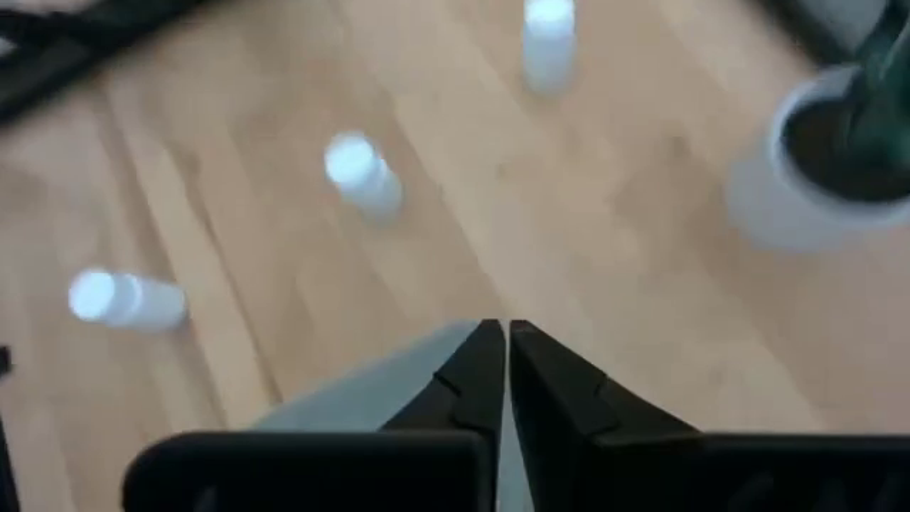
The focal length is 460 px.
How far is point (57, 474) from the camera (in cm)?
36.7
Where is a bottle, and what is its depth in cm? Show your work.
Position in the image: (128, 300)
Edges: (124, 327), (132, 275)
Size in pixels = √((132 - 124)² + (327 - 275)²) = 53 px
True size ≈ 3.9 cm
Distance = focal length · true size / size in pixels = 460 · 3.9 / 53 = 33.8 cm
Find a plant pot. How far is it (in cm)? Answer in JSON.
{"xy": [788, 214], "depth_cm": 28.2}
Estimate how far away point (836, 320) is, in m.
0.31
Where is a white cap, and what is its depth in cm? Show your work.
Position in the image: (351, 157)
Edges: (329, 176), (373, 147)
Size in pixels = √((373 - 329)² + (176 - 147)²) = 53 px
True size ≈ 3.6 cm
Distance = focal length · true size / size in pixels = 460 · 3.6 / 53 = 31.2 cm
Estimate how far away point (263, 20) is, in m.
0.45
